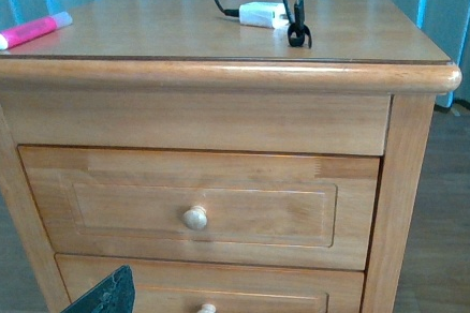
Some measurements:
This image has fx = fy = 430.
The sideways direction that takes the gripper toward the charger is left.
The correct sideways move for the gripper to avoid the knob is to the right.
To place the knob at the drawer at pixel (277,213), the robot would have to move it horizontally to the right in the image.
